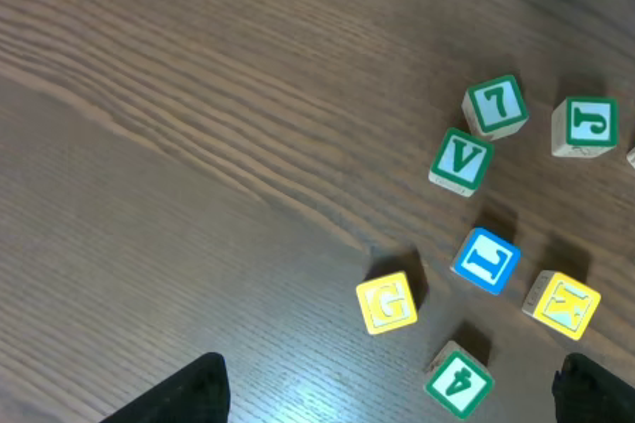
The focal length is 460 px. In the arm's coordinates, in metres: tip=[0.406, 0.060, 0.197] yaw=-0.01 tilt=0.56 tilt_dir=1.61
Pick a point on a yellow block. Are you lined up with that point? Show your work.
Yellow block: pixel (382, 293)
Going straight down, the gripper lands at: (393, 308)
Error right in the image ≈ -0.006 m
Error up in the image ≈ 0.008 m
Image right, in the arm's axes = (cos(yaw), sin(yaw)) = (cos(-0.01), sin(-0.01)) = (1.000, -0.010)
Image up, in the arm's axes = (-sin(yaw), cos(yaw)) = (0.010, 1.000)
Move = error right × image right + error up × image up = -0.006 × (1.000, -0.010) + 0.008 × (0.010, 1.000) = (-0.006, 0.008) m
Target = tip + move = (0.406, 0.060) + (-0.006, 0.008) = (0.400, 0.068) m
Distance to move = √((-0.006)² + 0.008²) = 0.010 m
Lined up (within 0.02 m)? 0.010 < 0.02, so yes
